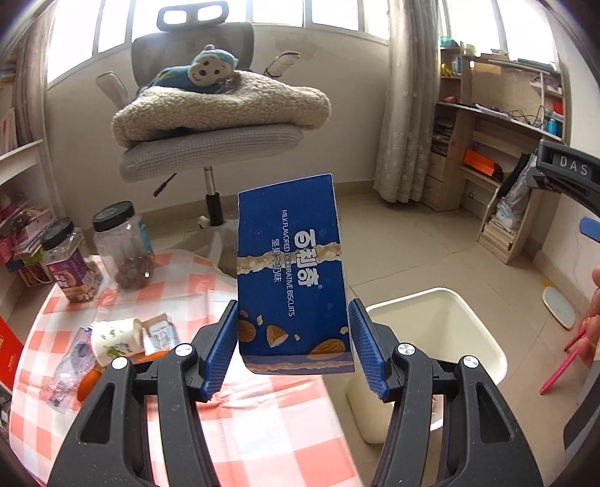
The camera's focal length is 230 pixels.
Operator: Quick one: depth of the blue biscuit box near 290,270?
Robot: Its depth is about 10.8 cm.
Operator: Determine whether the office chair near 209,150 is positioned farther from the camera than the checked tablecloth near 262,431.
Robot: yes
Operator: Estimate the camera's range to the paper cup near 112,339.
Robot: Maybe 23.0 cm.
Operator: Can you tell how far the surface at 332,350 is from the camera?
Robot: Its depth is about 9.4 cm.
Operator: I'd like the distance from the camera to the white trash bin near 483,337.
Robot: Close to 27.5 cm.
